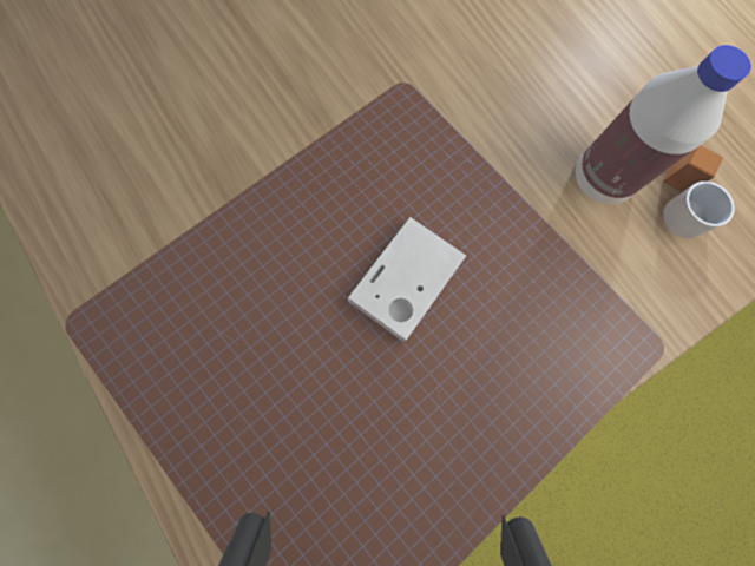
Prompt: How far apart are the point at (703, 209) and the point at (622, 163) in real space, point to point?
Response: Around 0.14 m.

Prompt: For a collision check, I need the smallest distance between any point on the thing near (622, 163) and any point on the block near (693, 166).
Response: Around 0.03 m.

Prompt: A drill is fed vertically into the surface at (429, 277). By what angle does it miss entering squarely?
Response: Around 0°.

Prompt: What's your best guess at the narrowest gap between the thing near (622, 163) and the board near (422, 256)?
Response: Around 0.15 m.

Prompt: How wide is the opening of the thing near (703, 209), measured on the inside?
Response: Around 0.04 m.

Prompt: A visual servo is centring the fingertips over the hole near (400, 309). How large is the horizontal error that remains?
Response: Around 0.12 m.

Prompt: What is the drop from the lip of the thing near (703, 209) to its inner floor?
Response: Around 0.03 m.

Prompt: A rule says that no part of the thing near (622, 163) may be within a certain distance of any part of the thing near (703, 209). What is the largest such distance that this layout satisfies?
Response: Around 0.03 m.

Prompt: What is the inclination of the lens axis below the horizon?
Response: Around 75°.

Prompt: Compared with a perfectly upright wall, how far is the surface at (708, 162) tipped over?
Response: Around 90°.

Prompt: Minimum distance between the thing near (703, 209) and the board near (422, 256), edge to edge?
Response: Around 0.22 m.

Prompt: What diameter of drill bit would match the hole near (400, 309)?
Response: Around 0.02 m.

